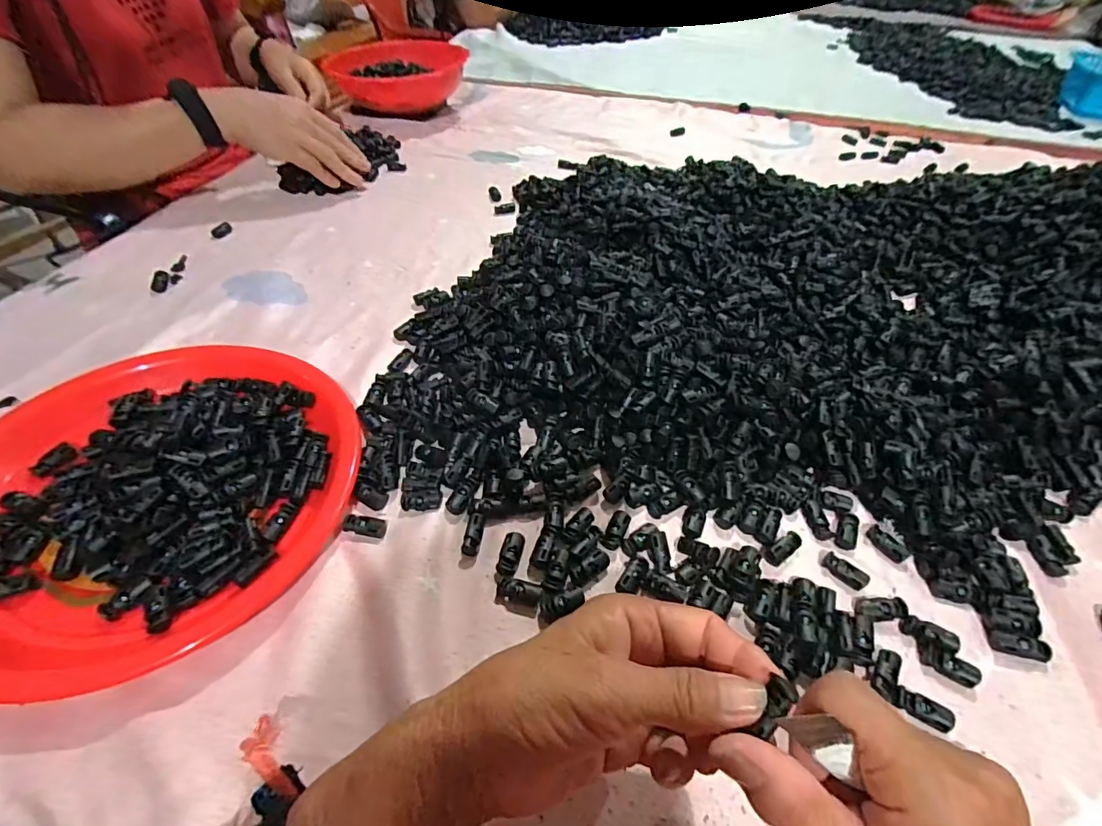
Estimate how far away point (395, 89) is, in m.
0.874
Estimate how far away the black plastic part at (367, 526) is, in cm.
34.4
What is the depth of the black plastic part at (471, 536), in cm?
34.0
